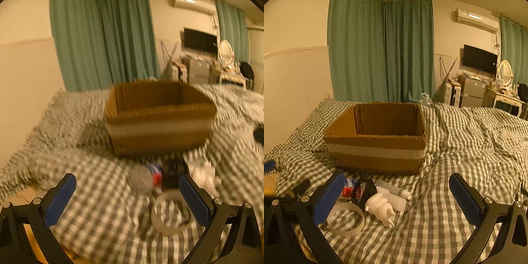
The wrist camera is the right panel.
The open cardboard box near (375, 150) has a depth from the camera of 30.6 centimetres.
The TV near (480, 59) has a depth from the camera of 164.6 centimetres.
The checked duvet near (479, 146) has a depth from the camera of 40.8 centimetres.
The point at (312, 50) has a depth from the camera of 63.7 centimetres.
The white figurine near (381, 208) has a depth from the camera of 21.9 centimetres.
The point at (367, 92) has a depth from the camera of 170.3 centimetres.
